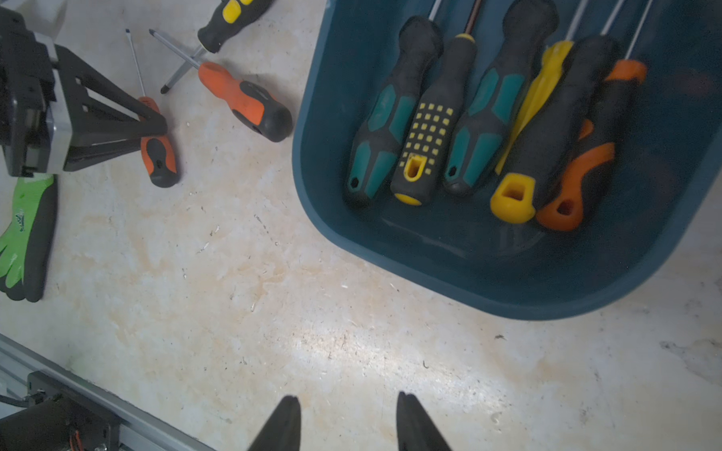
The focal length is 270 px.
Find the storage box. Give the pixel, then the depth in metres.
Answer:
(511, 282), 0.145 metres

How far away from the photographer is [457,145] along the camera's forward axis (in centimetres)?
15.7

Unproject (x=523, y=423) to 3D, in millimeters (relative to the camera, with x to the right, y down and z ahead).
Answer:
(102, 116, 166)

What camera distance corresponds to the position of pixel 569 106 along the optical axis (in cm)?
13.5

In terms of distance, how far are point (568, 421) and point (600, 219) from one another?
0.375ft

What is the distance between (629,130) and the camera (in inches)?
5.69

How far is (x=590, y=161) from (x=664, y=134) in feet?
0.078

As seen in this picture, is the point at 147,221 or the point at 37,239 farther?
the point at 37,239

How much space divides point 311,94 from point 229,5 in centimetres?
14.7

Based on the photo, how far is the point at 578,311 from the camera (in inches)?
4.13

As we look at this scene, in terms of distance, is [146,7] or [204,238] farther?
[146,7]

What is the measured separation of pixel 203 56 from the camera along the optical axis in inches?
10.21

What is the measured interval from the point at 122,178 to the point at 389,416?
362mm

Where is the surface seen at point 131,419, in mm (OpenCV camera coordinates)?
(-270, 212, 289)

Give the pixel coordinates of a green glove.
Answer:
[25,236]

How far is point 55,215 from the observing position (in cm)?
34.3

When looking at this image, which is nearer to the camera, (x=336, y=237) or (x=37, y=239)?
(x=336, y=237)

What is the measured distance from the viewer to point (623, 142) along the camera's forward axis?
14.5 centimetres

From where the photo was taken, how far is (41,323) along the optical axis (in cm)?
36.0
